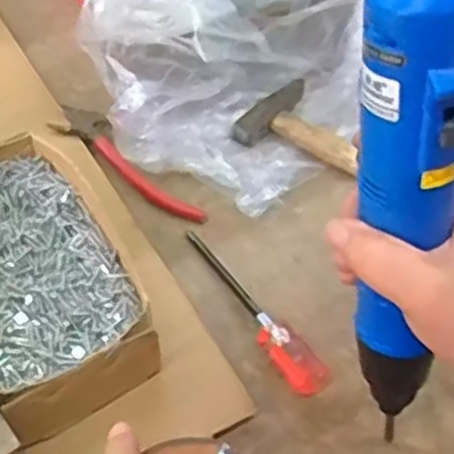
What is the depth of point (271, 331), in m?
0.47
